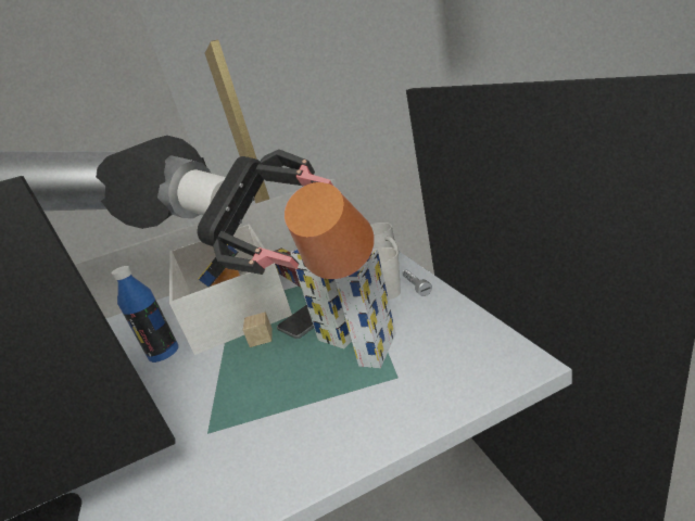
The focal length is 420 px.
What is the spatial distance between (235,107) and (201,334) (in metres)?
1.405

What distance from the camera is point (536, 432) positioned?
1117mm

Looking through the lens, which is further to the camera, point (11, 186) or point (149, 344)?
point (149, 344)

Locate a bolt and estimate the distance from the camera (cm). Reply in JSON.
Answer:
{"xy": [420, 286], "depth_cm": 78.5}

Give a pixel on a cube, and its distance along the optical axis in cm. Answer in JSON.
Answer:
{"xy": [257, 329], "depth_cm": 76.3}

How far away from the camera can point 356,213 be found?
449 millimetres

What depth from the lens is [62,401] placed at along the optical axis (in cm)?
42.4

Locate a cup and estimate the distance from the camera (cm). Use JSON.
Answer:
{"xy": [328, 231], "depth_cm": 41.0}

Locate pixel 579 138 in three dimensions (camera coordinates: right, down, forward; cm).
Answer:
(37.4, -19.7, 67.0)

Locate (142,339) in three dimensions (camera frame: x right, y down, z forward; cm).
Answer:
(-38.6, 14.8, 78.2)

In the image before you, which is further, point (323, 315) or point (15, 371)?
point (323, 315)

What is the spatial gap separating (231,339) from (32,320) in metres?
0.443

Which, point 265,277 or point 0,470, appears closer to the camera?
point 0,470

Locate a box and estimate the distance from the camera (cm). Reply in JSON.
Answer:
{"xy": [367, 312], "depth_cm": 60.2}

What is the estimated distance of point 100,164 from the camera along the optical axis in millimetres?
508

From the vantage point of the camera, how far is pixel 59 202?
1.711 ft

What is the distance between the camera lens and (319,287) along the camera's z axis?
66.6 centimetres

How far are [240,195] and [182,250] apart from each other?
57.9cm

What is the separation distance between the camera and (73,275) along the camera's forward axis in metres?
0.388

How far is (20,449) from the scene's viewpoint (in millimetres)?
425

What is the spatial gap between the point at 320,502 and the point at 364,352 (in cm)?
22.1
